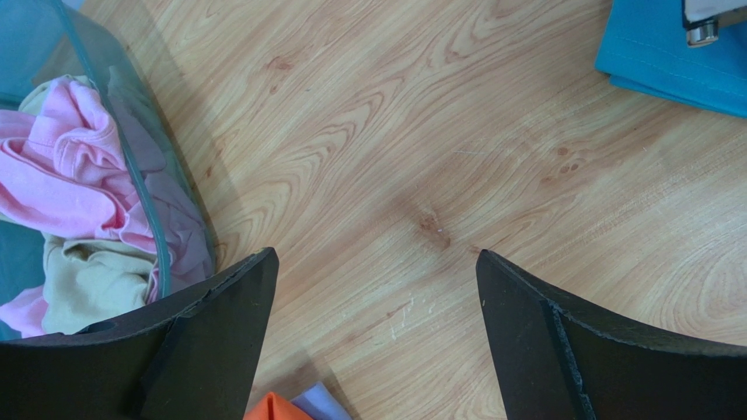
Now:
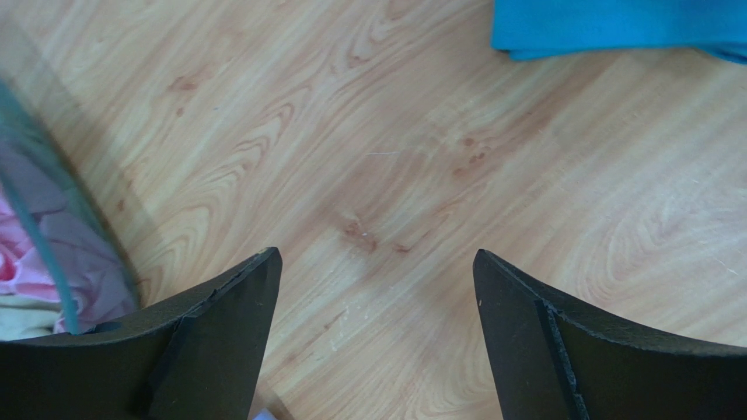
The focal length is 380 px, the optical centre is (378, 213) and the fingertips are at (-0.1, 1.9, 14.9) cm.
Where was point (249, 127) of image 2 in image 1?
[338, 111]
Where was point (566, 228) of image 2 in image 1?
[659, 254]
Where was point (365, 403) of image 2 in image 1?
[417, 394]
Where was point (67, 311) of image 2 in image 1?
[163, 262]
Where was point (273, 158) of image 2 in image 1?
[358, 144]
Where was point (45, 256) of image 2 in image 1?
[148, 211]
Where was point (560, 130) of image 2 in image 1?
[668, 150]
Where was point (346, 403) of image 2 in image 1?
[398, 390]
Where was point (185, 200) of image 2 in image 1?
[268, 175]
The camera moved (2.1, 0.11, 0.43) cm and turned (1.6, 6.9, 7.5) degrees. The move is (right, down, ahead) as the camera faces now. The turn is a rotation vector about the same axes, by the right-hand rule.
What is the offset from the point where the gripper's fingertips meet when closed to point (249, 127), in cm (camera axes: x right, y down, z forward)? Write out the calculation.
Match in image 1: (338, 111)
Lens distortion: small
Without the rotation = (338, 111) rotated by (-1.6, -6.9, -7.5) degrees = (279, 129)
Shift in x = 279 - 249 = 30 px
Pixels from centre = 279 - 378 = -99 px
Depth = (focal length * move right - pixels from centre * move ahead) / shift = (380 * 2.1 - (-99) * 0.43) / 30 = (798 - (-42.57)) / 30 = 840.57 / 30 = 28.0 cm
Right of the camera = (x - centre x) * depth / focal length = (249 - 378) * 28.0 / 380 = -9.5 cm
Down from the camera = (y - centre y) * depth / focal length = (127 - 213) * 28.0 / 380 = -6.3 cm
From the fingertips = (right, down, depth) - fingertips = (-9.5, -6.3, 28.0) - (-0.1, 1.9, 14.9) = (-9.4, -8.2, 13.1) cm
Between the fingers? no
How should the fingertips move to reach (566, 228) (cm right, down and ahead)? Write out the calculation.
Match in image 1: (659, 254)
Lens distortion: small
Without the rotation = (659, 254) rotated by (-1.6, -6.9, -7.5) degrees = (598, 230)
Shift in x = 598 - 566 = 32 px
Pixels from centre = 598 - 378 = 220 px
Depth = (focal length * move right - pixels from centre * move ahead) / shift = (380 * 2.1 - 220 * 0.43) / 32 = (798 - 94.6) / 32 = 703.4 / 32 = 22.0 cm
Right of the camera = (x - centre x) * depth / focal length = (566 - 378) * 22.0 / 380 = 10.9 cm
Down from the camera = (y - centre y) * depth / focal length = (228 - 213) * 22.0 / 380 = 0.9 cm
From the fingertips = (right, down, depth) - fingertips = (10.9, 0.9, 22.0) - (-0.1, 1.9, 14.9) = (11.0, -1.0, 7.1) cm
Between the fingers? no
